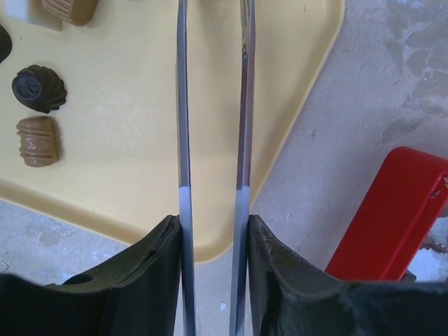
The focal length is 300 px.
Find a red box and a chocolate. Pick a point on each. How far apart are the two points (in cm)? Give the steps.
Red box: at (417, 178), depth ≈ 18.9 cm
Chocolate: at (36, 127), depth ≈ 18.7 cm
Gap in the image plane ≈ 24.2 cm
Depth gap = 18.9 − 18.7 = 0.2 cm
Distance = √(gap in the image plane² + depth gap²) = √(24.2² + 0.2²) = 24.2 cm
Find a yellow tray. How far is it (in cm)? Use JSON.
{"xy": [106, 190], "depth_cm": 21.4}
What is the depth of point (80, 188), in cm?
21.2
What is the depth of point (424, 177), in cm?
18.3
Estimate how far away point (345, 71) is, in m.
0.207
